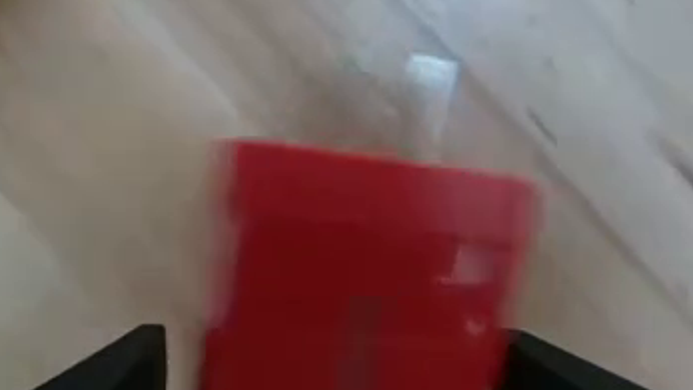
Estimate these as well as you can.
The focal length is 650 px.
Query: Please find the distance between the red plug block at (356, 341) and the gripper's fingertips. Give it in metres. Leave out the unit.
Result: 0.021
